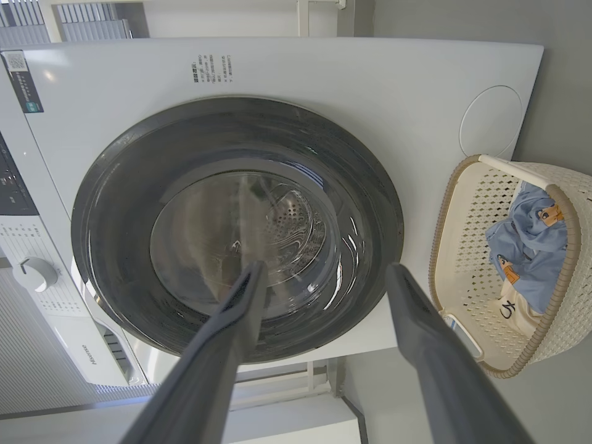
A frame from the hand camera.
Input: depth from camera for the point at [3, 126]
[1] 196 mm
[2] 355 mm
Output: [2]
Input: Please verify whether the lens is less than 600 mm from the point at [45, 270].
[1] No
[2] Yes
Output: [2]
Input: Find the depth of the point at [311, 164].
[1] 834 mm
[2] 1749 mm
[3] 398 mm
[4] 3666 mm
Output: [3]
Input: How far is the point at [404, 84] from where the picture was taken?
[1] 384 mm
[2] 247 mm
[3] 159 mm
[4] 597 mm
Output: [1]
Input: Estimate depth: the point at [7, 91].
[1] 1555 mm
[2] 727 mm
[3] 340 mm
[4] 159 mm
Output: [3]
